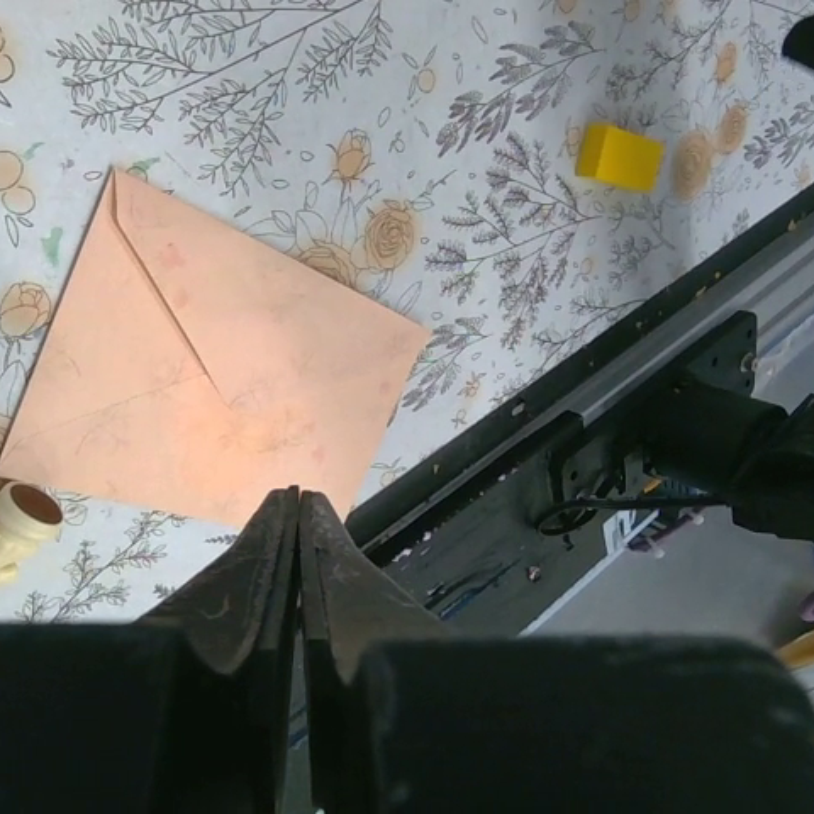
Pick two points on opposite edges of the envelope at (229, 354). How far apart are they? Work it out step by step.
True span ≈ 11.1 cm
Opposite edges: (166, 510), (272, 249)
Apparent span = √((272 − 166)² + (510 − 249)²) = 282 px
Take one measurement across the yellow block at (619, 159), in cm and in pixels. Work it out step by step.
True span ≈ 2.6 cm
Opposite edges: (611, 184), (628, 133)
Apparent span = √((628 − 611)² + (184 − 133)²) = 54 px
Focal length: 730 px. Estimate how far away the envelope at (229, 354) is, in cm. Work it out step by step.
Depth = focal length × true span / apparent span = 730 × 11.1 / 282 = 28.7 cm
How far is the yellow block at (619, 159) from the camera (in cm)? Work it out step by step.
Depth = focal length × true span / apparent span = 730 × 2.6 / 54 = 35.1 cm
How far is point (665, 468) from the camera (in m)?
0.448
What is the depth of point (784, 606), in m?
0.705
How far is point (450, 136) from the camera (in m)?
0.315
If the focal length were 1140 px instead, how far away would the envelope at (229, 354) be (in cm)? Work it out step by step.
Depth = focal length × true span / apparent span = 1140 × 11.1 / 282 = 44.9 cm
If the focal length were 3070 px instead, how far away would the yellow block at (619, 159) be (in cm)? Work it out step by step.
Depth = focal length × true span / apparent span = 3070 × 2.6 / 54 = 147.8 cm
